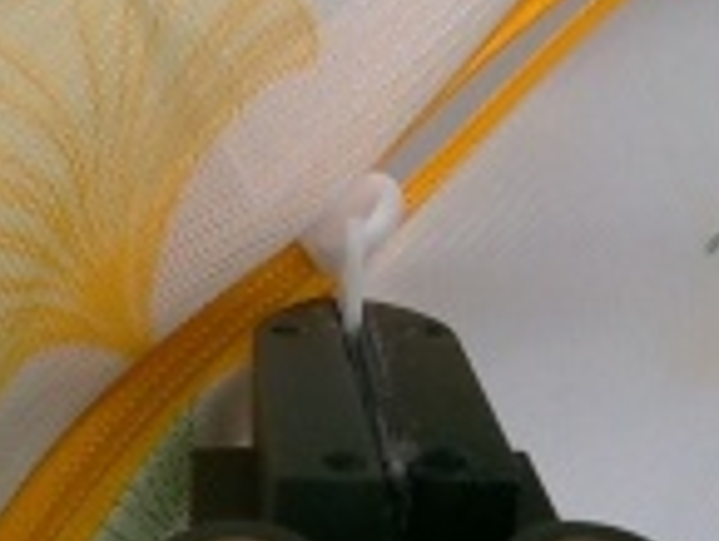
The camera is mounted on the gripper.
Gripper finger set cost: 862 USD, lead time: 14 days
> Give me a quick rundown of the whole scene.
A dark two-jaw gripper reaches in from the bottom and has a small white tab between its fingertips. Behind it, an orange strip runs diagonally across pale material, with a yellow leaf-like or floral pattern on the left and a mostly plain whitish area on the right. The image is fairly blurry.
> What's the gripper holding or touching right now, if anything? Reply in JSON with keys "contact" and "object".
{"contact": true, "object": "small white tab"}
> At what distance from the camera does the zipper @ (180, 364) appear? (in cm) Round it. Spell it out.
Twelve centimetres.
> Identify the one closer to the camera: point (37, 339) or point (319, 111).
Point (37, 339).
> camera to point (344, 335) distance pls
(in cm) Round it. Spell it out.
Eleven centimetres.
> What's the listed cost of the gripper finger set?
The gripper finger set costs 862 USD.
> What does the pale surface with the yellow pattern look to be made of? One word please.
Fabric
